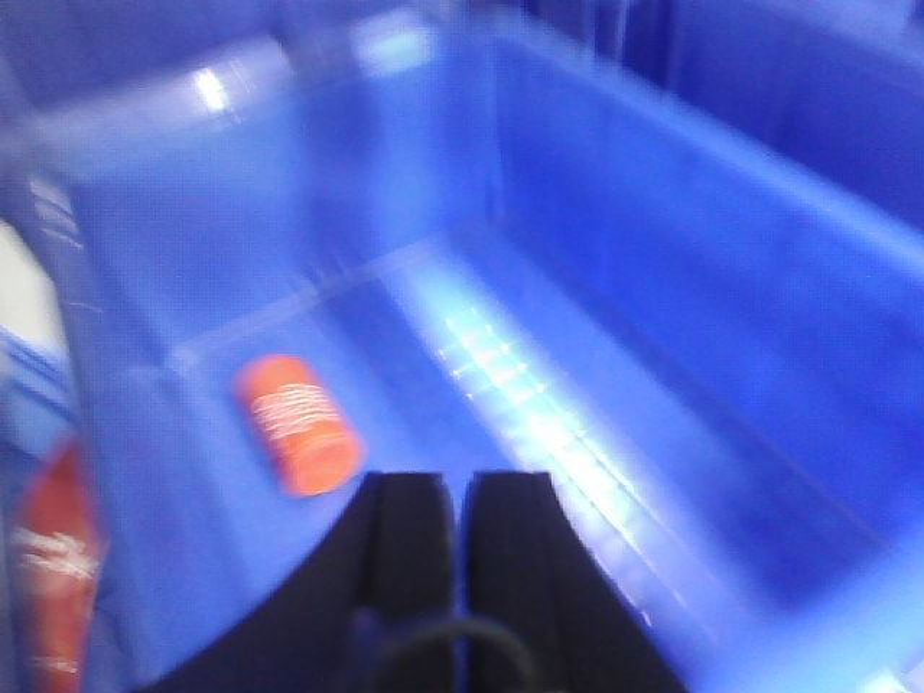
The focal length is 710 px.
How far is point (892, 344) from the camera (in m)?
0.311
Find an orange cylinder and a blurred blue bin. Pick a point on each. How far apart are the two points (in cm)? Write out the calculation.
Orange cylinder: at (296, 422), depth ≈ 42.6 cm
Blurred blue bin: at (693, 289), depth ≈ 41.6 cm
Gap in the image plane ≈ 24.6 cm
Depth gap = 42.6 − 41.6 = 1.0 cm
Distance = √(gap in the image plane² + depth gap²) = √(24.6² + 1.0²) = 24.6 cm
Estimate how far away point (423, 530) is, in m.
0.096
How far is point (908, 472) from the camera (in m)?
0.333
